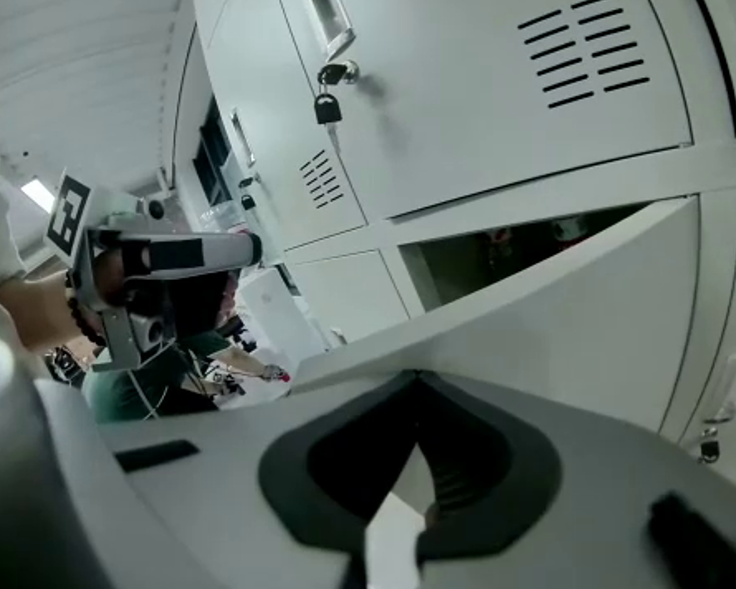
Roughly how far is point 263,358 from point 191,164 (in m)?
3.185

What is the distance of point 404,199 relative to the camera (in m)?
0.214

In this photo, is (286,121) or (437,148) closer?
(437,148)

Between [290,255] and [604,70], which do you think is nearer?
[604,70]

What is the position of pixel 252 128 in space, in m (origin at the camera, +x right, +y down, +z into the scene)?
(-0.197, -0.254, 0.338)

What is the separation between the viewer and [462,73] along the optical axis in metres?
0.120

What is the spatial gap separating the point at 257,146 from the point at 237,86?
0.111 meters

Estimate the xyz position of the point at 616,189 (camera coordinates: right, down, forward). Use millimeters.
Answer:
(153, -60, 99)

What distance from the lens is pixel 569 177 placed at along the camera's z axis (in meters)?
0.116

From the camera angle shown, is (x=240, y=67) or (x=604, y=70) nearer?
(x=604, y=70)

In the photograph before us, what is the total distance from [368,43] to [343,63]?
32mm

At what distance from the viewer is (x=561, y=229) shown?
0.328 meters

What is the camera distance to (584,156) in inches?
4.02

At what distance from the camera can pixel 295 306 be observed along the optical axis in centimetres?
160.4

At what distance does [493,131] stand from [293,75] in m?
0.246

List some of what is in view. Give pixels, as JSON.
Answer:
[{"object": "door", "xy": [594, 315]}]

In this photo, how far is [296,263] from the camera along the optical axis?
0.465m

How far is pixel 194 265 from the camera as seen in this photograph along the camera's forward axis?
0.539 feet
